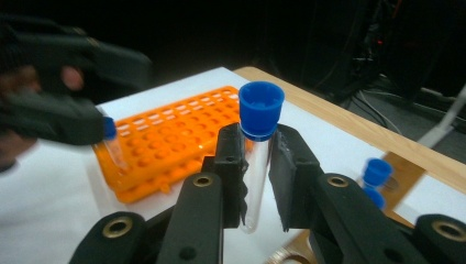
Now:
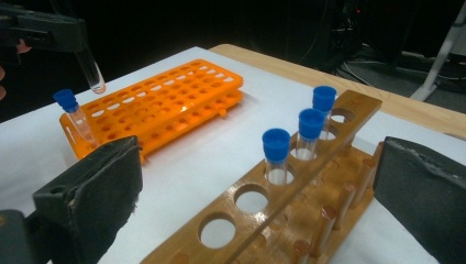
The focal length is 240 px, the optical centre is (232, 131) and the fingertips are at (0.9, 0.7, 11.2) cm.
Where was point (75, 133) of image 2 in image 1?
[105, 154]
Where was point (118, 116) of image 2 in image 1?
[147, 140]
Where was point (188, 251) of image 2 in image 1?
out of view
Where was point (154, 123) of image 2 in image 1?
[184, 154]
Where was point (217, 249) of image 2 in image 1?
out of view
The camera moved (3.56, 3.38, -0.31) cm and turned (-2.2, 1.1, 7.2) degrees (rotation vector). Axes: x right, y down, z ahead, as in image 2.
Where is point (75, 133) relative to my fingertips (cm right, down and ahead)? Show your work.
Same point in image 1: (105, 154)
Lens distortion: small
With the camera's turn undone = (105, 154) rotated by (2.2, -1.1, -7.2) degrees = (103, 161)
Parallax in x = 103 − 75 = 28 px
Pixels from centre = 103 − 232 = -129 px
Depth = (focal length × move right − pixels from centre × move ahead) / parallax = (240 × 3.56 − (-129) × (-0.31)) / 28 = (854.4 − 39.99) / 28 = 814.41 / 28 = 29.1 cm
Right of the camera ≈ -19.3 cm
Down from the camera ≈ 0.2 cm
From the fingertips = (right, down, depth) − fingertips = (-19.3, 0.2, 29.1) − (0.9, 0.7, 11.2) = (-20.2, -0.5, 17.9) cm
Would closing now pinch that exact spot? no
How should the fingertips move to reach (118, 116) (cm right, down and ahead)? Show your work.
Same point in image 1: (147, 140)
Lens distortion: small
With the camera's turn undone = (147, 140) rotated by (2.2, -1.1, -7.2) degrees = (143, 142)
Parallax in y = 142 − 116 = 26 px
Pixels from centre = 142 − 131 = 11 px
Depth = (focal length × move down − pixels from centre × move ahead) / parallax = (240 × 3.38 − 11 × (-0.31)) / 26 = (811.2 − (-3.41)) / 26 = 814.61 / 26 = 31.3 cm
Right of the camera = (x − centre x) × depth / focal length = (118 − 232) × 31.3 / 240 = -14.9 cm
Down from the camera = (y − centre y) × depth / focal length = (116 − 131) × 31.3 / 240 = -2.0 cm
From the fingertips = (right, down, depth) − fingertips = (-14.9, -2.0, 31.3) − (0.9, 0.7, 11.2) = (-15.8, -2.7, 20.1) cm
Would closing now pinch that exact spot? no
